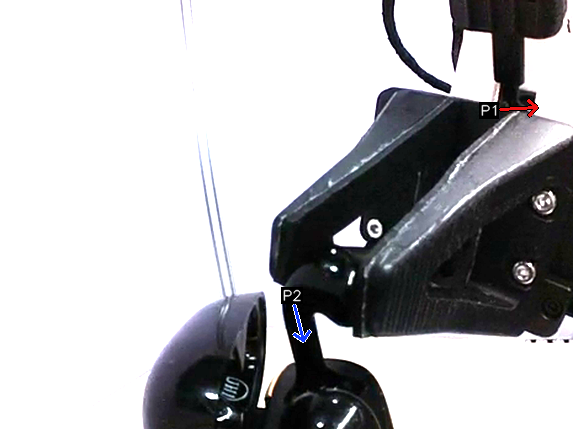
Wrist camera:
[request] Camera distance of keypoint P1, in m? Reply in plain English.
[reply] From the lens, keypoint P1 is about 0.13 m away.
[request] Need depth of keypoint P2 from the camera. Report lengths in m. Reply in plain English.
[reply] The depth of keypoint P2 is 0.09 m.
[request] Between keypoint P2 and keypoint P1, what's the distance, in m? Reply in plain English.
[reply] The 3D distance between keypoint P2 and keypoint P1 comes to 0.12 m.
